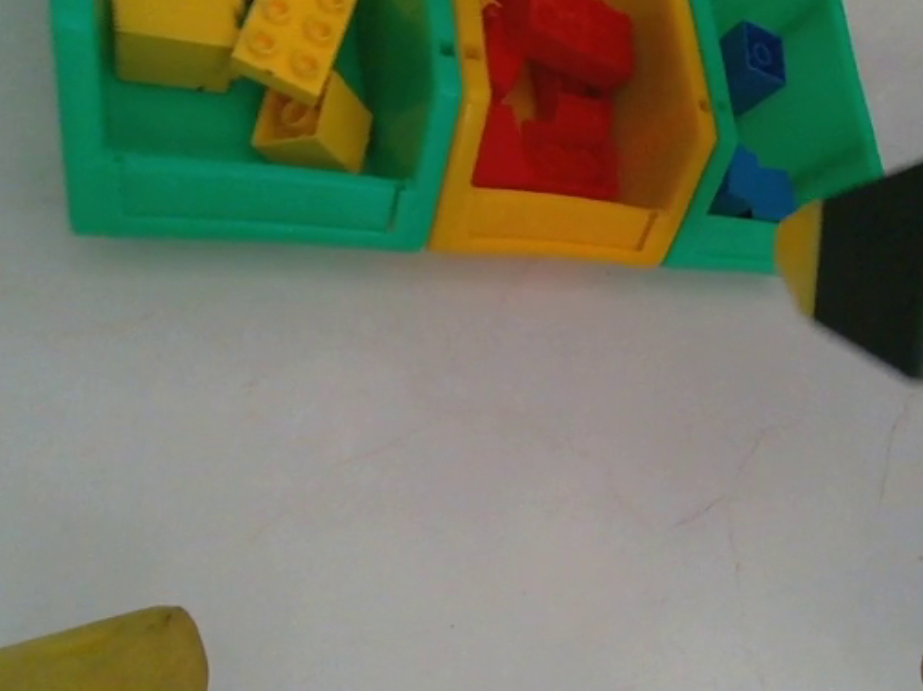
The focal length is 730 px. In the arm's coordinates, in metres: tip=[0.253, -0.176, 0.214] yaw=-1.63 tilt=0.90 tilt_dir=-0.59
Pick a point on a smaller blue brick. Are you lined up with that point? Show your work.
Smaller blue brick: pixel (752, 52)
Where the gripper would land, going straight down: (265, 611)
Gap right in the picture: about 0.223 m
Gap up in the picture: about 0.295 m
Picture right, in the arm's axes = (cos(yaw), sin(yaw)) = (cos(-1.63), sin(-1.63)) = (-0.059, -0.998)
Picture up, in the arm's axes = (-sin(yaw), cos(yaw)) = (0.998, -0.059)
Move = gap right * picture right + gap up * picture up = 0.223 * (-0.059, -0.998) + 0.295 * (0.998, -0.059) = (0.281, -0.240) m
New position = tip + move = (0.253, -0.176) + (0.281, -0.240) = (0.534, -0.416) m
Length of the move = sqrt(0.281^2 + (-0.240)^2) = 0.370 m
Lined up (within 0.02 m)? 0.370 >= 0.02, so no
